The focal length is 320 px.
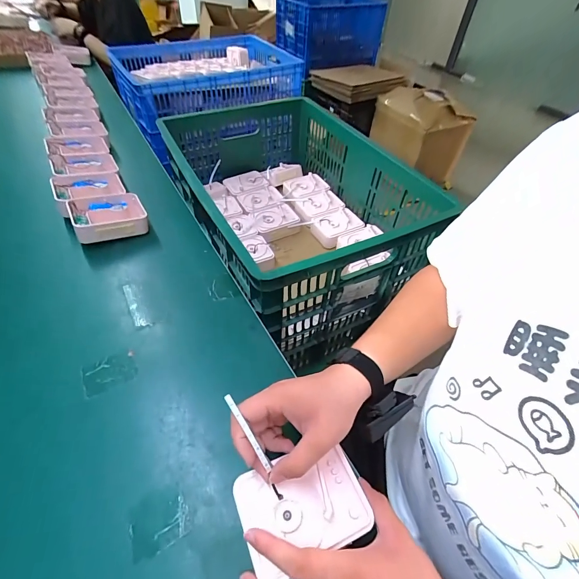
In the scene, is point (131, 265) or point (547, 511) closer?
point (547, 511)

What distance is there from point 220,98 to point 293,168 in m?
0.44

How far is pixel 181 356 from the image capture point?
1.603 feet

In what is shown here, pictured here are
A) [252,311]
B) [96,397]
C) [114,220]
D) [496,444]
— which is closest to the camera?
[496,444]

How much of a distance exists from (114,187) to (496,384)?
735mm

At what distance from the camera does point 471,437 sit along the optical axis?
0.30 meters

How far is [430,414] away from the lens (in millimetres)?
361

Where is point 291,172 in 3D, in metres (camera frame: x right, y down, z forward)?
(0.006, -0.371, 1.033)

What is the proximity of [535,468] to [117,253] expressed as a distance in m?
0.66

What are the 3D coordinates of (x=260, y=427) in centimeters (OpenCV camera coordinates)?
(-3.1, 14.8, 34.9)

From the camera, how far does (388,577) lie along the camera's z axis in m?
0.28

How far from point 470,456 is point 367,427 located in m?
0.10

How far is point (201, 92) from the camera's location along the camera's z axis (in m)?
1.11

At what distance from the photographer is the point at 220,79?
1.11 metres

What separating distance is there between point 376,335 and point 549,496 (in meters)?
0.20

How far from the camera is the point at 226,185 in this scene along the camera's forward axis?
0.98m

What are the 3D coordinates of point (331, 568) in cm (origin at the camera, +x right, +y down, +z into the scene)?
(3.6, 24.1, 28.1)

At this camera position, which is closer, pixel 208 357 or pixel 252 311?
pixel 208 357

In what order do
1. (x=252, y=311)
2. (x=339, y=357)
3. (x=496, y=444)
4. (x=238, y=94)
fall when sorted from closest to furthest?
(x=496, y=444), (x=339, y=357), (x=252, y=311), (x=238, y=94)

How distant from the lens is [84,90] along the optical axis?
997mm

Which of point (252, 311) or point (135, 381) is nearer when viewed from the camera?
point (135, 381)

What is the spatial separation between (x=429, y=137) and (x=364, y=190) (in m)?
1.24

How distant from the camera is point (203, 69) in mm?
1223
